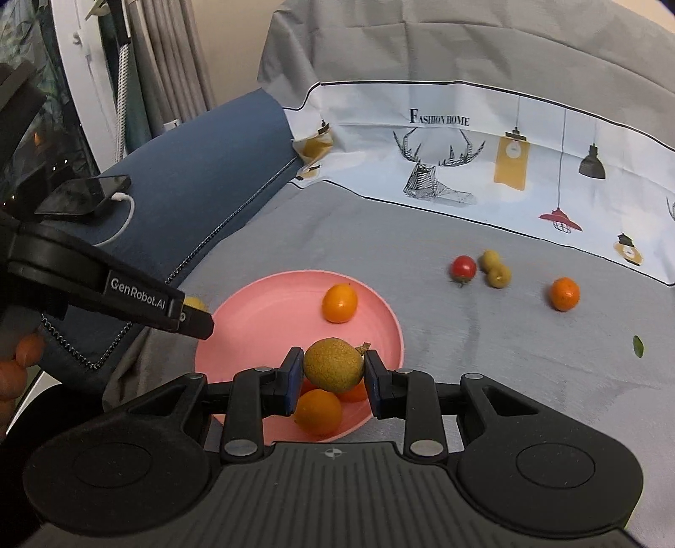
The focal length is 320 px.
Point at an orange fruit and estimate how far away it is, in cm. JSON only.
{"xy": [341, 301], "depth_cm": 31.2}
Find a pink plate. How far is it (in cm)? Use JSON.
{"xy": [275, 315], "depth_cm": 33.4}
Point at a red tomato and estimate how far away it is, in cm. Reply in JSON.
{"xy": [463, 269], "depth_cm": 34.6}
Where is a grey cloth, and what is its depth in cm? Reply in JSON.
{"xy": [575, 362], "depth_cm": 25.1}
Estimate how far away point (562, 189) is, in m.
0.437
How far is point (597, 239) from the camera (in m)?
0.368
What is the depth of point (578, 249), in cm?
36.0
